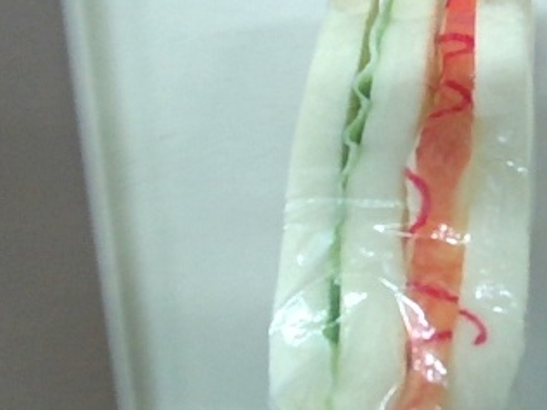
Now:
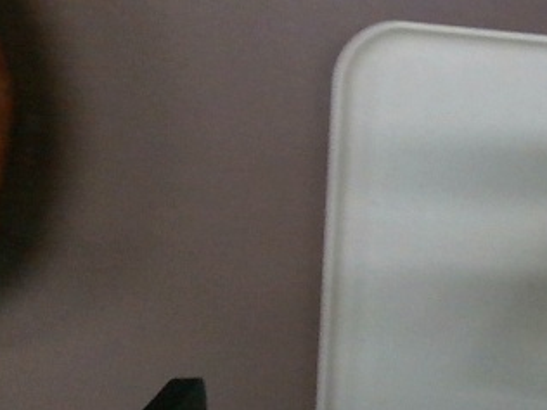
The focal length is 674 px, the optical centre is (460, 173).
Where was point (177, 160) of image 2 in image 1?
out of view
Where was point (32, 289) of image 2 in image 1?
out of view
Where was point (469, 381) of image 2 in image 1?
hidden
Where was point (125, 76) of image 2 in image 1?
out of view
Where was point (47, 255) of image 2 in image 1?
out of view
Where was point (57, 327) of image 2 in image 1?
out of view
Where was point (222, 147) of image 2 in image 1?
out of view
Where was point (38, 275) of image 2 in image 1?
out of view
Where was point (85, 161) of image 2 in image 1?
out of view
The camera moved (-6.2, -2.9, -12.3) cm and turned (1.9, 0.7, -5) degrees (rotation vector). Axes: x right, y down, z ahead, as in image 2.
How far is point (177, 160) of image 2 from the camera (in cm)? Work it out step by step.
Same point in image 1: out of view, so can't triangulate
Depth by eye ≈ 36.9 cm
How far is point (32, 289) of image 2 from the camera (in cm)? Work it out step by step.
Same point in image 1: out of view, so can't triangulate
Depth by eye ≈ 39.2 cm
